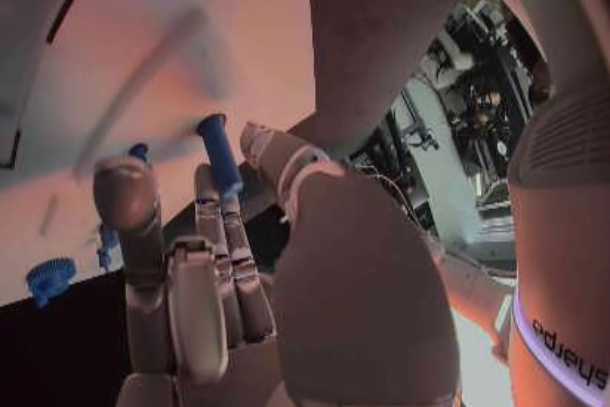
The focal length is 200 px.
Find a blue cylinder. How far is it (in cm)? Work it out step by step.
Location: (225, 173)
Edges: (209, 117), (230, 195)
Apparent size = sqrt((230 - 209)^2 + (195 - 117)^2) = 81 px
Physical size ≈ 4.5 cm
Distance from the camera = focal length * physical size / apparent size = 200 * 4.5 / 81 = 11.1 cm
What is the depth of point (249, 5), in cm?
6.9
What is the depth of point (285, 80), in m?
0.135
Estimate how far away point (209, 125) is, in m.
0.118
